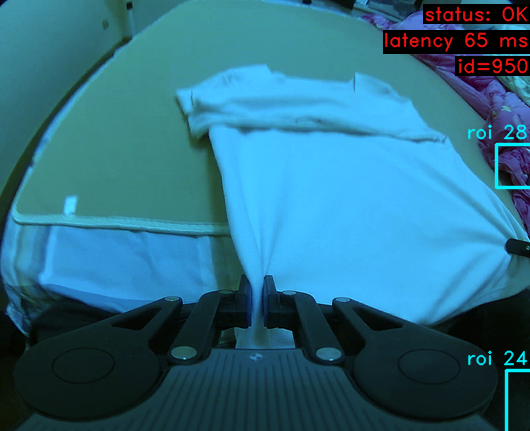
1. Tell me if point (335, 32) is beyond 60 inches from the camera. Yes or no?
No.
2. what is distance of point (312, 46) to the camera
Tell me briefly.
Point (312, 46) has a depth from the camera of 27.5 inches.
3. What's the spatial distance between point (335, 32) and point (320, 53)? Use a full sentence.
Taking depth into account, point (335, 32) and point (320, 53) are 16.2 inches apart.
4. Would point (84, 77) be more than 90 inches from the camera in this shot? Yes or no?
No.
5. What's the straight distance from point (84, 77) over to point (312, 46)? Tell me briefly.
The distance from point (84, 77) to point (312, 46) is 64.5 inches.
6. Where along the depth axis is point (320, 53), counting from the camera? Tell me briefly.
Point (320, 53) appears at a camera distance of 26.5 inches.
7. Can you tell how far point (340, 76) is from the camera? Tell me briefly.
The camera is separated from point (340, 76) by 23.4 inches.
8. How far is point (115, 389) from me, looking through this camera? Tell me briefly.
The picture puts point (115, 389) at a depth of 1.6 inches.
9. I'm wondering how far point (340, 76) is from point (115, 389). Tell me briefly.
Straight-line distance, point (115, 389) to point (340, 76): 30.3 inches.
